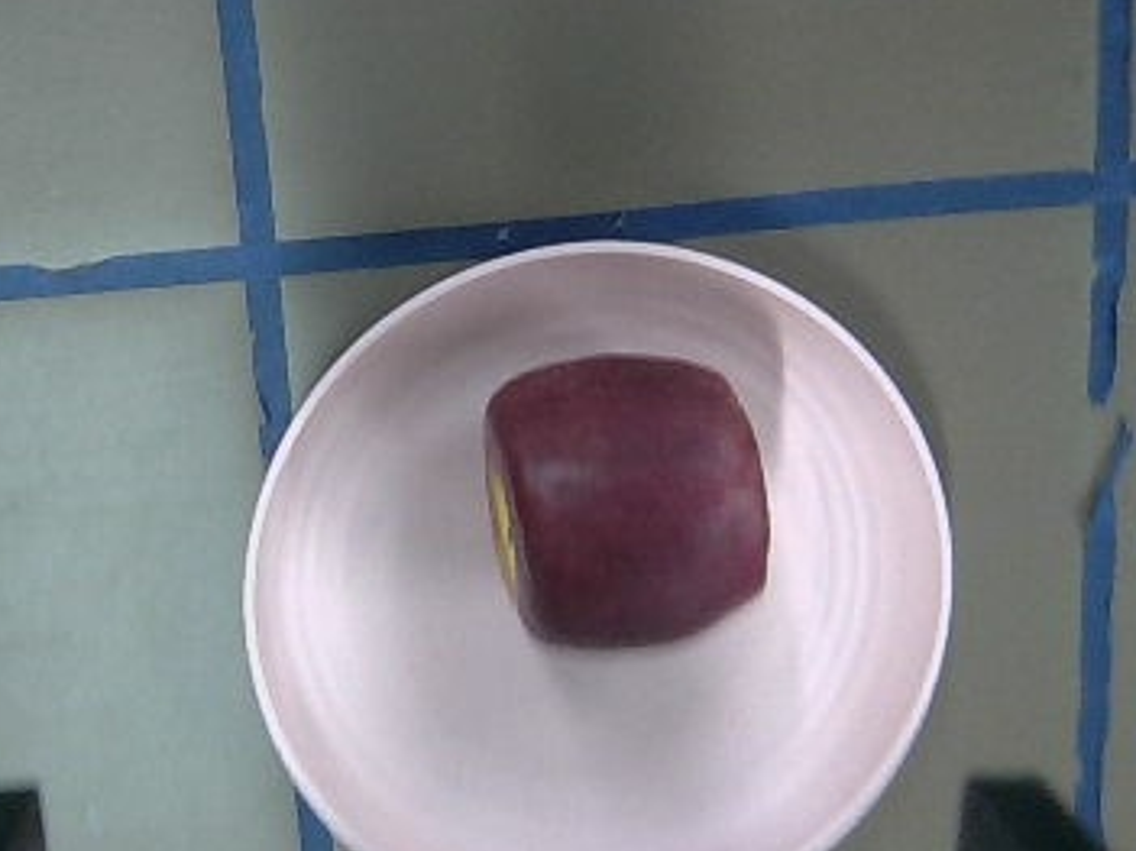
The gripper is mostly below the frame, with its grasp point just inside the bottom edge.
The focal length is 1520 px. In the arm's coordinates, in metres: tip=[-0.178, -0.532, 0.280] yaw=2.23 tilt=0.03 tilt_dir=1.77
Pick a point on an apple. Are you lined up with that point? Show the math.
Apple: at (626, 474)
Going straight down, the gripper lands at: (422, 370)
Gap right in the image ≈ 0.046 m
Gap up in the image ≈ -0.016 m
Image right, in the arm's axes = (cos(yaw), sin(yaw)) = (cos(2.23), sin(2.23)) = (-0.612, 0.790)
Image up, in the arm's axes = (-sin(yaw), cos(yaw)) = (-0.790, -0.612)
Move = gap right * image right + gap up * image up = 0.046 * (-0.612, 0.790) + (-0.016) * (-0.790, -0.612) = (-0.016, 0.046) m
Goal = tip + move = (-0.178, -0.532) + (-0.016, 0.046) = (-0.194, -0.486) m
Length of the move = sqrt((-0.016)^2 + 0.046^2) = 0.049 m
Lined up (within 0.02 m)? 0.049 >= 0.02, so no
